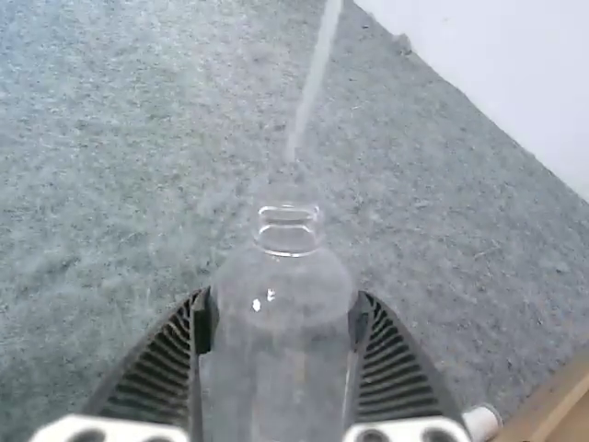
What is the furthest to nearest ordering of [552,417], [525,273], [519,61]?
[519,61]
[525,273]
[552,417]

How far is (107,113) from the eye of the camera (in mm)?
330

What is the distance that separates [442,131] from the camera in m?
0.437

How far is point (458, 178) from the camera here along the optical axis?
39.5cm

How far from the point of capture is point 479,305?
30.6 cm

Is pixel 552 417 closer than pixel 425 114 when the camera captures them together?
Yes

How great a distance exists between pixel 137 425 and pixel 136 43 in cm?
40.5

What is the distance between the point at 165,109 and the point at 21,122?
10.3 centimetres

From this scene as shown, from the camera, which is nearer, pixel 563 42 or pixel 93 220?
pixel 93 220

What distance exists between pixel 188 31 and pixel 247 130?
0.155 meters

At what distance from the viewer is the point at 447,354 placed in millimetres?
273

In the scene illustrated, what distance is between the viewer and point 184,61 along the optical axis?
15.70 inches

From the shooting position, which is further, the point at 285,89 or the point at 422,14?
the point at 422,14

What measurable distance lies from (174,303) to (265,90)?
0.237 metres

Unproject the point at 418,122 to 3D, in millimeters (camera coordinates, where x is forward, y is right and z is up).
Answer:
(434, 120, 103)

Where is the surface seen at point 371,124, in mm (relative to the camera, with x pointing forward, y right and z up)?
(411, 68, 96)

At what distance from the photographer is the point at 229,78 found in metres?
0.399

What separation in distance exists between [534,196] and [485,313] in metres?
0.168

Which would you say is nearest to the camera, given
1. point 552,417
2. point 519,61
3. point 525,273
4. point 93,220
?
point 552,417

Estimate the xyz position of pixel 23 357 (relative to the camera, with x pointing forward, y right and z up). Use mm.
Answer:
(210, -142, -69)

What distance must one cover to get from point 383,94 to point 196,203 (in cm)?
25.7

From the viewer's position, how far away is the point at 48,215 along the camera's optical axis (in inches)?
10.29

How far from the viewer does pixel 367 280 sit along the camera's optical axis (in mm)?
294
